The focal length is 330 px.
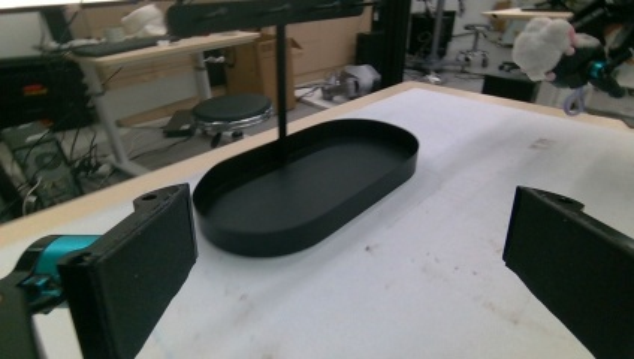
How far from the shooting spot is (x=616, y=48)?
0.343 meters

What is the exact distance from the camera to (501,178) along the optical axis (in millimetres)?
390

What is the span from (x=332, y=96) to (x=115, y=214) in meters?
2.436

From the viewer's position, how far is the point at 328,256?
0.937ft

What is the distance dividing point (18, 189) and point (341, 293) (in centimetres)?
162.4

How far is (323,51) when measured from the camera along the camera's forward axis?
10.078 ft

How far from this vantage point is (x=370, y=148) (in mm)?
464

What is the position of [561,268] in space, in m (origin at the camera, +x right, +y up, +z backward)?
(0.057, -0.021, -0.075)

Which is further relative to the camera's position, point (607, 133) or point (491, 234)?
point (607, 133)

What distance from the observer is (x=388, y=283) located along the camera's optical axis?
0.259 meters

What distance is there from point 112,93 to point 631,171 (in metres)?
1.881

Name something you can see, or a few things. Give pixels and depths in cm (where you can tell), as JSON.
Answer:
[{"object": "black oval tray", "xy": [247, 225]}, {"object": "plush toy", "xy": [543, 47], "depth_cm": 34.1}]

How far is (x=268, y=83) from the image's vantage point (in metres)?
2.301

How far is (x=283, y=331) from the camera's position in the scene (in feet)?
0.738

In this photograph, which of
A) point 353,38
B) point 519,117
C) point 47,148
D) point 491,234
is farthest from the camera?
point 353,38

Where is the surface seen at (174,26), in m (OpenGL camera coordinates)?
(-0.115, 0.123, -0.259)

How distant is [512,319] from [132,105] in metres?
1.900

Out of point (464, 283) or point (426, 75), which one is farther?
point (426, 75)
